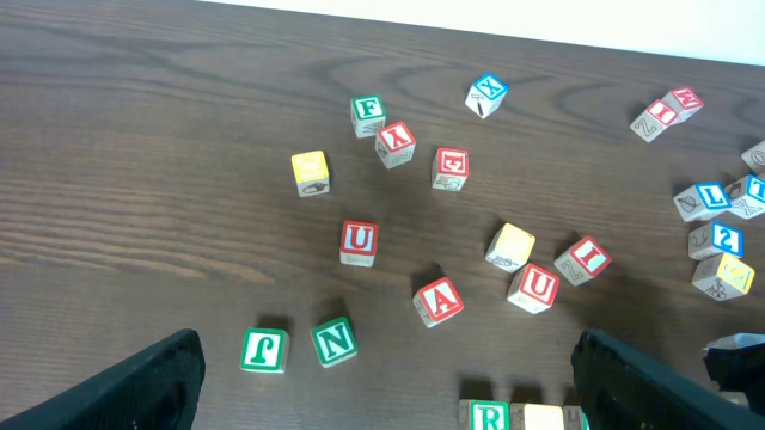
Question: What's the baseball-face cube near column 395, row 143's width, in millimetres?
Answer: Around 38 mm across.

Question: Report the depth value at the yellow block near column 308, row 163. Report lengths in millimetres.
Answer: I'd estimate 361 mm.

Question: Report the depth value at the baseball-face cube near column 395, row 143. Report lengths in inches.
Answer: It's roughly 15.0 in from the lens.

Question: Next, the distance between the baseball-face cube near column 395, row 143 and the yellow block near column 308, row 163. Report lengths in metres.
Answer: Just about 0.085 m.

